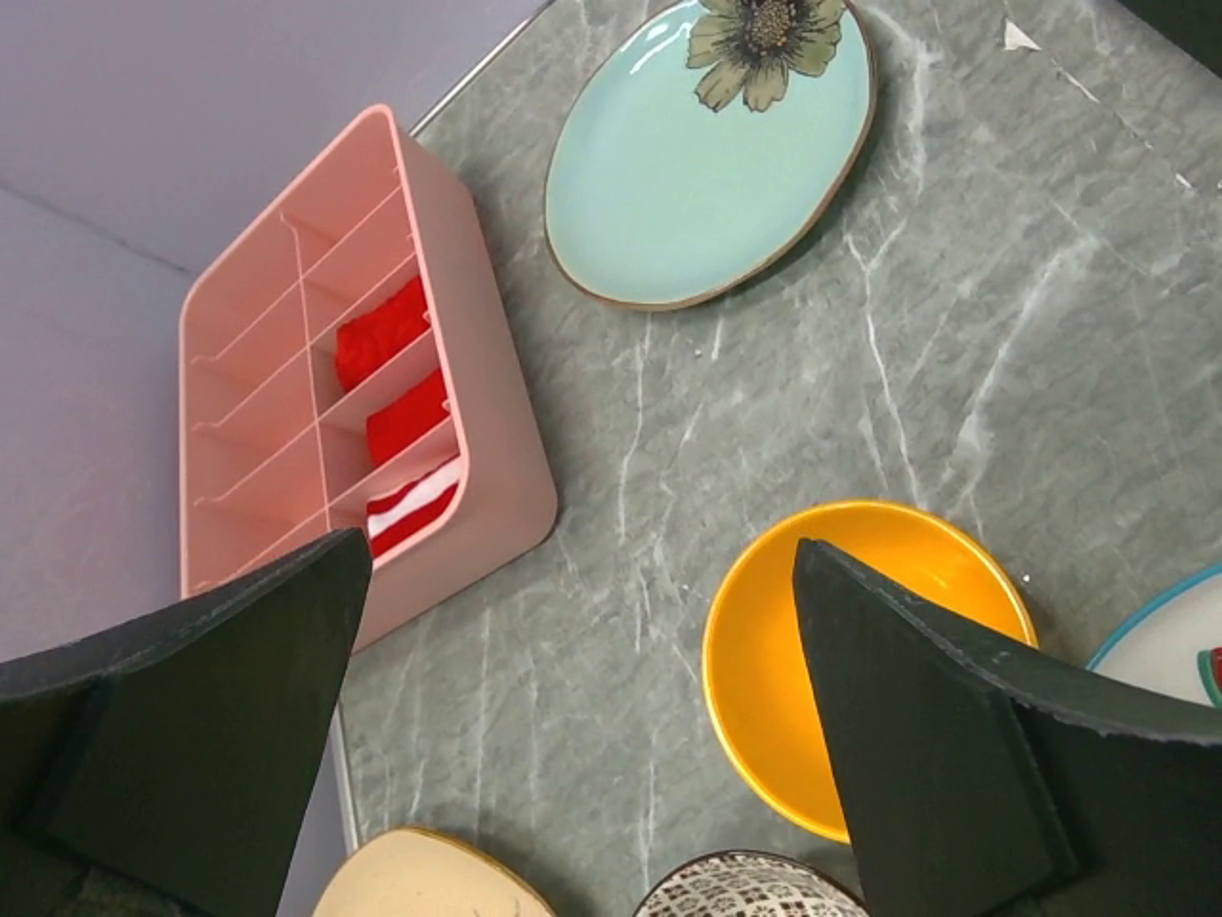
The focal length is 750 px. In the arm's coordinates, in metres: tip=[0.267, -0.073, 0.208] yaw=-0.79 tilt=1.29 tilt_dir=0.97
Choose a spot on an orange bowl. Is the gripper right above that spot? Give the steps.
Orange bowl: at (772, 660)
Going straight down, the gripper lands at: (855, 651)
Error right in the picture ≈ -0.022 m
Error up in the picture ≈ -0.005 m
Picture right, in the arm's axes = (cos(yaw), sin(yaw)) = (cos(-0.79), sin(-0.79)) = (0.704, -0.710)
Picture up, in the arm's axes = (-sin(yaw), cos(yaw)) = (0.710, 0.704)
Move = error right · picture right + error up · picture up = -0.022 · (0.704, -0.710) + (-0.005) · (0.710, 0.704) = (-0.019, 0.012) m
New position = tip + move = (0.267, -0.073) + (-0.019, 0.012) = (0.248, -0.061) m
Distance to move = √((-0.019)² + 0.012²) = 0.022 m
Lined up (within 0.02 m)? 0.022 ≥ 0.02, so no
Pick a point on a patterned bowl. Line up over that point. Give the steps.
Patterned bowl: at (755, 889)
Going straight down, the gripper lands at: (855, 651)
Error right in the picture ≈ -0.024 m
Error up in the picture ≈ -0.081 m
Picture right, in the arm's axes = (cos(yaw), sin(yaw)) = (cos(-0.79), sin(-0.79)) = (0.704, -0.710)
Picture up, in the arm's axes = (-sin(yaw), cos(yaw)) = (0.710, 0.704)
Move = error right · picture right + error up · picture up = -0.024 · (0.704, -0.710) + (-0.081) · (0.710, 0.704) = (-0.074, -0.040) m
New position = tip + move = (0.267, -0.073) + (-0.074, -0.040) = (0.193, -0.113) m
Distance to move = √((-0.074)² + (-0.040)²) = 0.084 m
Lined up to begin with (within 0.02 m)? 0.084 ≥ 0.02, so no
